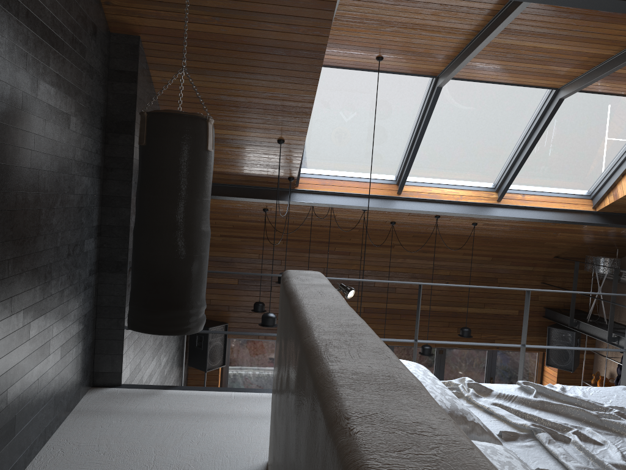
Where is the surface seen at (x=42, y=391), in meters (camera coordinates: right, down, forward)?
(-1.50, 0.87, 3.01)

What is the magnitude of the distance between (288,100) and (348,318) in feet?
10.8

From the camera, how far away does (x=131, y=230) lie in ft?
13.5

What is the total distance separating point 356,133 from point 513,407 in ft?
14.1

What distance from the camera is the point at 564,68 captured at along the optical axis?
514cm

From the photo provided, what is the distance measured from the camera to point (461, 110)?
6.01 metres

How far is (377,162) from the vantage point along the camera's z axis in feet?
21.8

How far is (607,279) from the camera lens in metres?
8.80

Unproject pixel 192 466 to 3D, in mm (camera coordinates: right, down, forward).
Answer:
(-661, 1276, 2983)

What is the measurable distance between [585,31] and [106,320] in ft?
14.4

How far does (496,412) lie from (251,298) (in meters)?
6.78

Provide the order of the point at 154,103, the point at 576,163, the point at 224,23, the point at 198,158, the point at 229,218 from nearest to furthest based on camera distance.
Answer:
the point at 198,158 → the point at 224,23 → the point at 154,103 → the point at 576,163 → the point at 229,218

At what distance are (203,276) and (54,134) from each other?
1.13m

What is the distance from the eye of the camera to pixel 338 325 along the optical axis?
1687 mm

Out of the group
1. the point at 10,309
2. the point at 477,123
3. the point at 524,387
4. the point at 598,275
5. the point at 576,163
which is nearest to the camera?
the point at 10,309

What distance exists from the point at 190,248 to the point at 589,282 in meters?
8.45

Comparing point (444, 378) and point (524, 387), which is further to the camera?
point (444, 378)

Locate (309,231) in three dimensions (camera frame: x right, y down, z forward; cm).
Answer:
(-6, -3, 816)

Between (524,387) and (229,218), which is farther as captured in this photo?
(229,218)

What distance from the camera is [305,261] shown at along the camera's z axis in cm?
889

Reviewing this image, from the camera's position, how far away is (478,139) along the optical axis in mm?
6357

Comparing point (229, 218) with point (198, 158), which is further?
point (229, 218)

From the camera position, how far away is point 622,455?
199 cm
